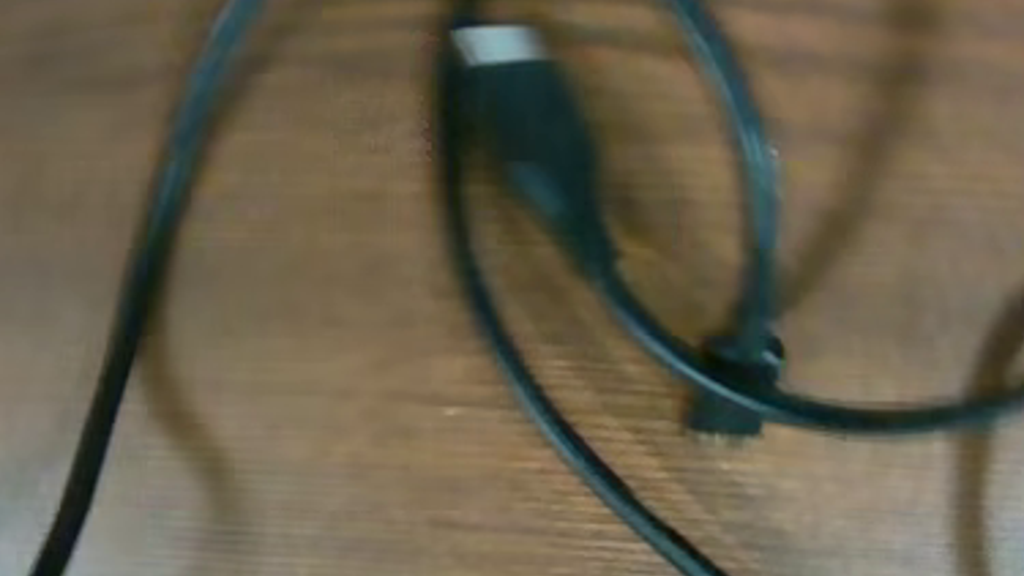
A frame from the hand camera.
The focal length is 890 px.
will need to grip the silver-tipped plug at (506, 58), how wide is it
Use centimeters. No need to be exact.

Maybe 2 cm.

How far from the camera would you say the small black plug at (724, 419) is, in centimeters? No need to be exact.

It's 18 cm away.

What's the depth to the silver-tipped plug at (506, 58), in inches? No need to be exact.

The silver-tipped plug at (506, 58) sits about 7 in away.

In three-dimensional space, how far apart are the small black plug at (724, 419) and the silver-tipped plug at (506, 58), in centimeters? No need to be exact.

My estimate is 8 cm.

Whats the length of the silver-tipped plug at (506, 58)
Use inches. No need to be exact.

Estimated 2 in.

